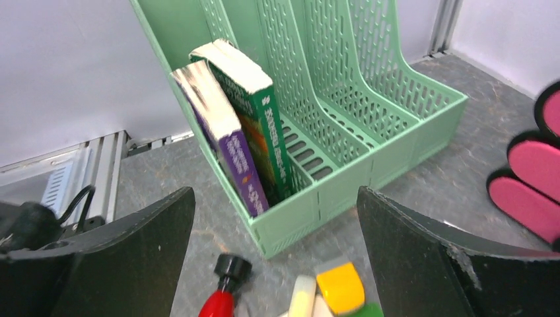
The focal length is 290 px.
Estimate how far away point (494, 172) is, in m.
0.336
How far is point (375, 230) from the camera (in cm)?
12.1
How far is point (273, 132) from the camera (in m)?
0.286
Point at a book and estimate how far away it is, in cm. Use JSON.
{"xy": [216, 117], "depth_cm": 22.0}
